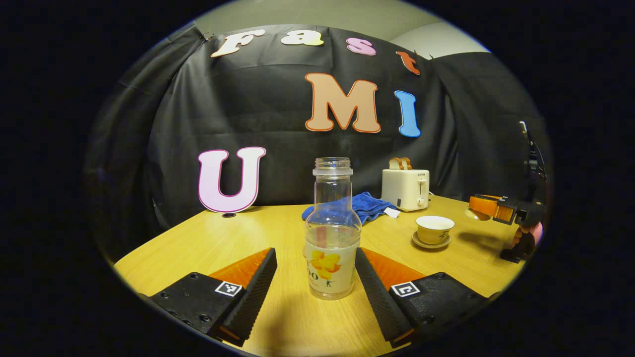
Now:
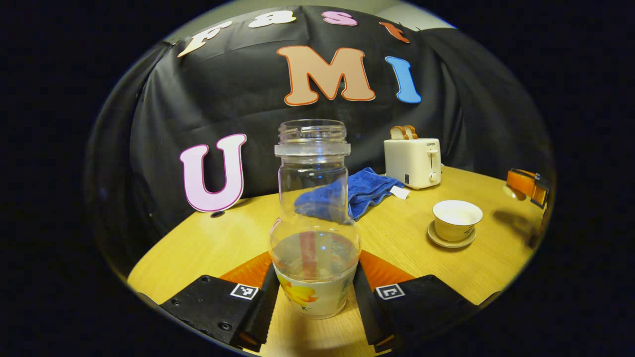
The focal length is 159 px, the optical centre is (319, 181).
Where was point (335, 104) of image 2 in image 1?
[346, 133]
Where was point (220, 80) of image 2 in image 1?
[249, 94]
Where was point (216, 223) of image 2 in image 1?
[224, 223]
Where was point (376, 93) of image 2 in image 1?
[381, 126]
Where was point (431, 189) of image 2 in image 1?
[419, 212]
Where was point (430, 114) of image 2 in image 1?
[426, 147]
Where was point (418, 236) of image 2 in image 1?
[405, 241]
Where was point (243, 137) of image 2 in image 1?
[263, 150]
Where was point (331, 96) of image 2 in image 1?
[344, 126]
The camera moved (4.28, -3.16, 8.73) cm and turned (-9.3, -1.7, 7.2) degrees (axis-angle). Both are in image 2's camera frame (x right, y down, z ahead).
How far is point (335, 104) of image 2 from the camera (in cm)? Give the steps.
In image 1: (346, 133)
Lens distortion: too large to triangulate
Depth by eye ≈ 55.6 cm
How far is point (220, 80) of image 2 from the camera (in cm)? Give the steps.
In image 1: (249, 94)
Lens distortion: too large to triangulate
Depth by eye ≈ 42.9 cm
